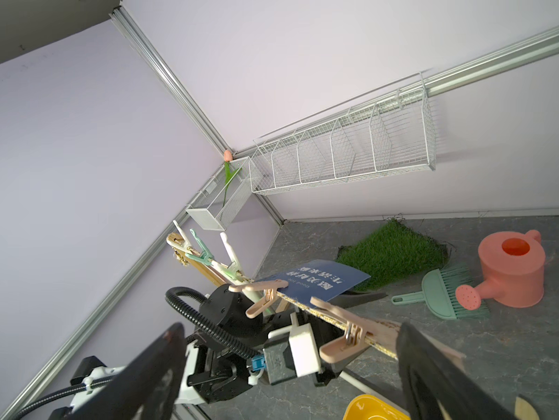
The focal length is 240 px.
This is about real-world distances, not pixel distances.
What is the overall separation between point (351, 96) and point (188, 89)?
623 mm

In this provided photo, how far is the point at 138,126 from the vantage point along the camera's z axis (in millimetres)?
804

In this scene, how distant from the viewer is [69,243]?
26.33 inches

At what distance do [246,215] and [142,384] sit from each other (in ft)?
3.283

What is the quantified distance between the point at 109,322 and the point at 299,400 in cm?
57.2

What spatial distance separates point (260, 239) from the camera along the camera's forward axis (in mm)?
1106

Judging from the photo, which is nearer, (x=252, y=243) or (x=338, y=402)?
(x=338, y=402)

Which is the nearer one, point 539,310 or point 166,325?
point 539,310

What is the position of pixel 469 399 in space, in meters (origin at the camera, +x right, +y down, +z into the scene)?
(0.049, 0.045, 0.059)

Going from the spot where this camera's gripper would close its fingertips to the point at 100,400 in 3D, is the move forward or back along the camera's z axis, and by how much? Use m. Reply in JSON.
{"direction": "back", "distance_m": 0.034}

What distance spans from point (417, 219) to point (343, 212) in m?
0.265

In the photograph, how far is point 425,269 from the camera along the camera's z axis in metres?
0.611

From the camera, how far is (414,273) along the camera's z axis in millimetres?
626

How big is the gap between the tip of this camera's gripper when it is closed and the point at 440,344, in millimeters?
374

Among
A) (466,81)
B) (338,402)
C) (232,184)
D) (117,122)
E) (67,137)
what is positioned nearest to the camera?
(466,81)

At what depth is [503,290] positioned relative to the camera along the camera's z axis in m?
0.445

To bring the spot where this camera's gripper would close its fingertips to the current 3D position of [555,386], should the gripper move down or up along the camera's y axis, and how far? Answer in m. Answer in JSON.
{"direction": "down", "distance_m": 0.226}

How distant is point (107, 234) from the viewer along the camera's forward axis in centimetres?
72.7

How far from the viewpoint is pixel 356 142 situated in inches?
26.35

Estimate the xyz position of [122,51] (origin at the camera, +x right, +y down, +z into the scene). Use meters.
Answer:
(-0.521, -0.491, 0.794)

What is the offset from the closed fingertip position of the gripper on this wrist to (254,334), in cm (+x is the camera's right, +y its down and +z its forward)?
(-3.1, 8.1, 17.1)

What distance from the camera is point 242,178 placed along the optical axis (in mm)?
973

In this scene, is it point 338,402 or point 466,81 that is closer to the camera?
point 466,81

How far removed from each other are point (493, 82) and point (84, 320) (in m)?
1.108

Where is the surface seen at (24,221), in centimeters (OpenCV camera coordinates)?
(-63.5, 2.6, 61.6)

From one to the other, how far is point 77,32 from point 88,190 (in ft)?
1.468

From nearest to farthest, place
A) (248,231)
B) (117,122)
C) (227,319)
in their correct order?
1. (227,319)
2. (117,122)
3. (248,231)
